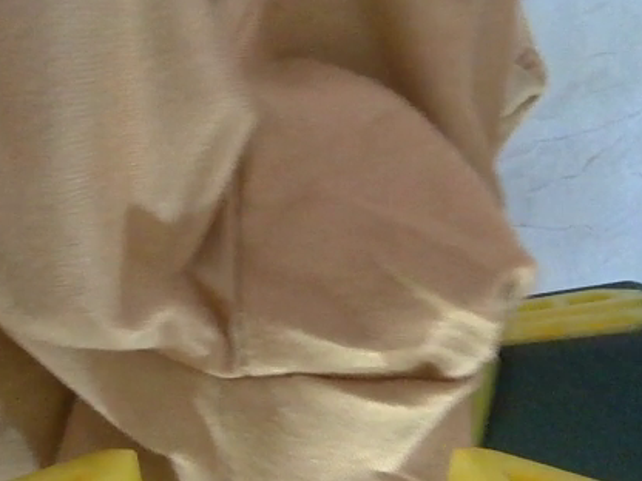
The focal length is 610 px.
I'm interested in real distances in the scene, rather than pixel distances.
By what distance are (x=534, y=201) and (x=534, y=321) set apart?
4.04 inches

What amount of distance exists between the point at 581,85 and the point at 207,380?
0.597 ft

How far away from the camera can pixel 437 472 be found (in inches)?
4.18

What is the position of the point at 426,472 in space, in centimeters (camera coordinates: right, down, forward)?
(1.8, 4.0, 10.5)

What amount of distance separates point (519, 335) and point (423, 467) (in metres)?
0.031

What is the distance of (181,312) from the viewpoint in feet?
0.274

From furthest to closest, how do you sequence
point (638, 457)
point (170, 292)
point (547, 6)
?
point (547, 6) > point (638, 457) > point (170, 292)

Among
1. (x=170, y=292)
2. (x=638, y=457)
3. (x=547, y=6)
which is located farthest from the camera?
(x=547, y=6)

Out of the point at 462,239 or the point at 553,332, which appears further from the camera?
the point at 553,332

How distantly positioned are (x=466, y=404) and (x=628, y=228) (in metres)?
0.193

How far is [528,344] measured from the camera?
0.110m

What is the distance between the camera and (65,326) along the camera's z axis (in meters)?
0.078

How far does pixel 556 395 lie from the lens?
109 millimetres

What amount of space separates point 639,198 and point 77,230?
0.253 metres

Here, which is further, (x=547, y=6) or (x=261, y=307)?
(x=547, y=6)

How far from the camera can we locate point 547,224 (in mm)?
228

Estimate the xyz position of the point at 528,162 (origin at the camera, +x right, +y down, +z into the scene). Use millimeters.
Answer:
(71, -26, 211)

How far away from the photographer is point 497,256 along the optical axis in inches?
3.45

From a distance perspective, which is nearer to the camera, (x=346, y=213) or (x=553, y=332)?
(x=346, y=213)

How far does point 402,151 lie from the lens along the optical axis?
0.092 meters

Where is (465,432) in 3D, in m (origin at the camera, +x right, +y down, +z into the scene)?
(0.026, 0.034, 0.109)

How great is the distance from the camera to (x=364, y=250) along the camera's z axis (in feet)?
0.293
